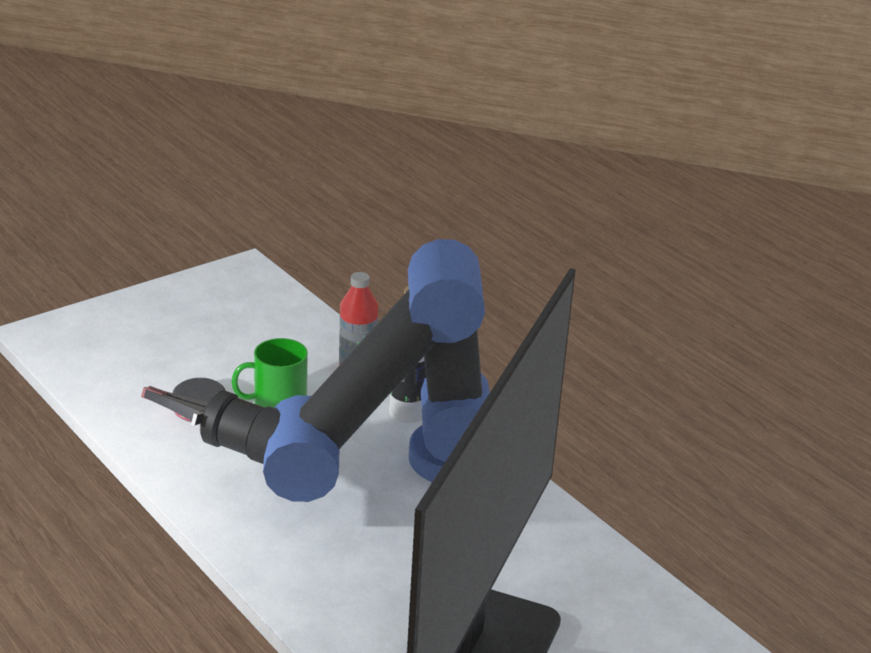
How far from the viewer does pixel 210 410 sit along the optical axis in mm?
2296

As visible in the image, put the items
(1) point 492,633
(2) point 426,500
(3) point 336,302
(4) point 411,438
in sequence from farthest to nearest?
1. (3) point 336,302
2. (4) point 411,438
3. (1) point 492,633
4. (2) point 426,500

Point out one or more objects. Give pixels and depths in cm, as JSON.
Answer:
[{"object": "mug", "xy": [276, 372], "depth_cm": 247.6}]

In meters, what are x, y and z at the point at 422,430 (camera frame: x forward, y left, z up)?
(2.463, 0.021, -0.162)

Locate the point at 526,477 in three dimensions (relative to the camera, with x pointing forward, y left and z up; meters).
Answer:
(2.111, -0.122, -0.202)

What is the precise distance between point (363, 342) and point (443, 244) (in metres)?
0.19

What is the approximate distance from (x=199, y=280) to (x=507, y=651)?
1.08 m

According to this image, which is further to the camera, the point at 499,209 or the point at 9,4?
the point at 9,4

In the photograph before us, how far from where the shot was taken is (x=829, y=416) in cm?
387.0

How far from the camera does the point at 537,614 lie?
7.081 feet

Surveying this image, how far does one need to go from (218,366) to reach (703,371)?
171.9cm

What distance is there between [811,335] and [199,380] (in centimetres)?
214.1

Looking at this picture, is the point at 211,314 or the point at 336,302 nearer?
the point at 211,314

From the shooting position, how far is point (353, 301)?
8.429 feet

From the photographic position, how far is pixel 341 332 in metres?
2.61

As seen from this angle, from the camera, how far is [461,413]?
234.1 cm

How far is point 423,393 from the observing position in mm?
2430

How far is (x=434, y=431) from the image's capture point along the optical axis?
2357 millimetres
